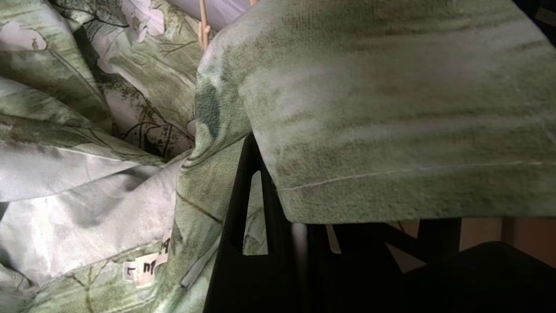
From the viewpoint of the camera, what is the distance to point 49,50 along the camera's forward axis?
0.264 meters

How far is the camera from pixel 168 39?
35.6 cm

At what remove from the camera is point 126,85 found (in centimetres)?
31.3

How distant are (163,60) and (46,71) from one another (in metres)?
0.106

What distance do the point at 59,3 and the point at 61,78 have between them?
6.7 cm

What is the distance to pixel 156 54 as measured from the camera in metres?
0.344

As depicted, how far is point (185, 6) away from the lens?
1.270ft

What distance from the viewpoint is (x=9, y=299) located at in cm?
20.6

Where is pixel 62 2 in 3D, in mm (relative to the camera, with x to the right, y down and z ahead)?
(-166, -119, 285)

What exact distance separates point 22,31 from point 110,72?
0.071m

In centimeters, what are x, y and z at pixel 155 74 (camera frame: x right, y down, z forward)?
(-10.8, -7.2, 33.2)

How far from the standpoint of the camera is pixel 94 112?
272 mm

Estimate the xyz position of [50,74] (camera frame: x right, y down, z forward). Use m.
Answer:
(-0.162, -0.058, 0.262)

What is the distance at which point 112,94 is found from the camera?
0.993ft

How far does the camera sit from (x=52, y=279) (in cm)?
21.3
